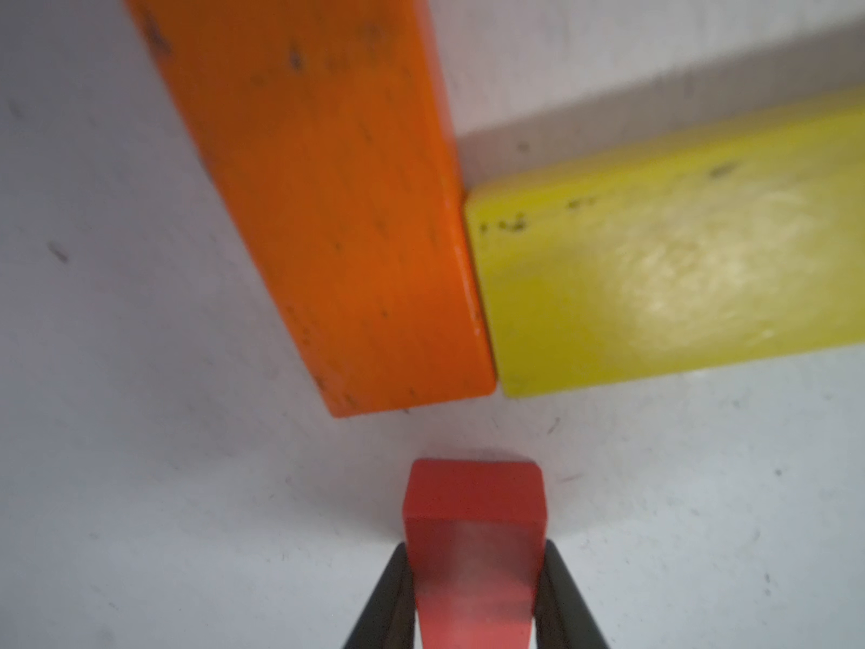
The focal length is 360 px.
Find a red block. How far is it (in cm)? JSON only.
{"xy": [476, 505], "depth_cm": 7.3}
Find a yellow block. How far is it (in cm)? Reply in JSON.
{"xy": [750, 237], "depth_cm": 4.4}
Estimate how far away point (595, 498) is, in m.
0.09
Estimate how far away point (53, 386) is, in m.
0.08
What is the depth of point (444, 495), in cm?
7.5
